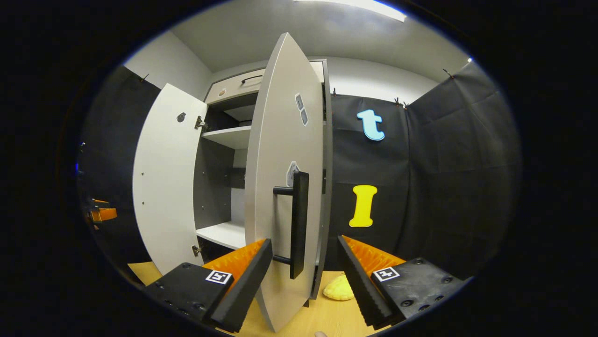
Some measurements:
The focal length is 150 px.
### Has the spot at pixel [330, 61] got more than 2000 millimeters of space between it and the camera? Return a boolean.
false

### How far off is the spot at pixel [356, 171] from whoever took this picture (mm)? Roughly is fine. Tell me briefly.
About 896 millimeters from the camera.

### How far apart, point to point, are the spot at pixel [195, 192] and the spot at pixel [419, 146] (mm)? Roughly is fine. Answer in a sentence.
I'd say 1312 millimeters.

### i need the depth for the spot at pixel [174, 137]
Report lengths in mm. Roughly is fine. Tell me briefly.
Roughly 360 millimeters from the viewpoint.

